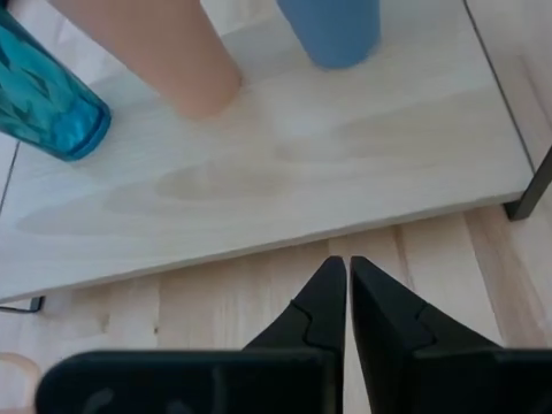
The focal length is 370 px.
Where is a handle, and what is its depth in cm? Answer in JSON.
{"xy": [28, 367], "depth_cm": 27.2}
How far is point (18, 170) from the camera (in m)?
0.336
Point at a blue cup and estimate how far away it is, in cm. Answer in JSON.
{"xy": [335, 24], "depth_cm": 22.0}
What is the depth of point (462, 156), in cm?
22.1
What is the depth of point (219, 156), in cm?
27.5
